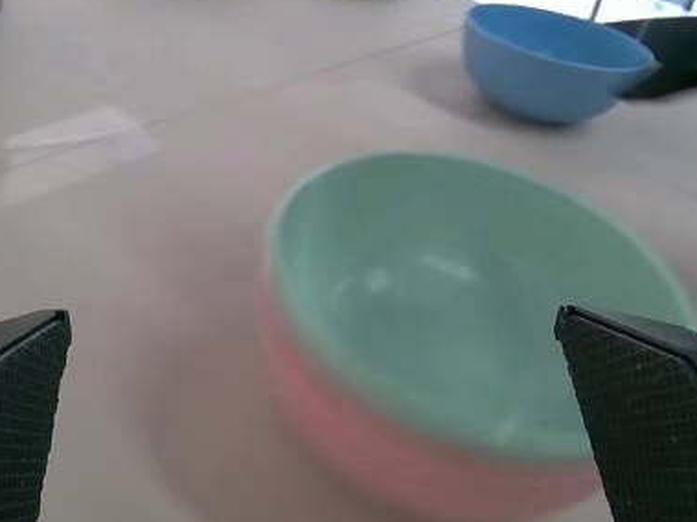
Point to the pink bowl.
(401, 460)
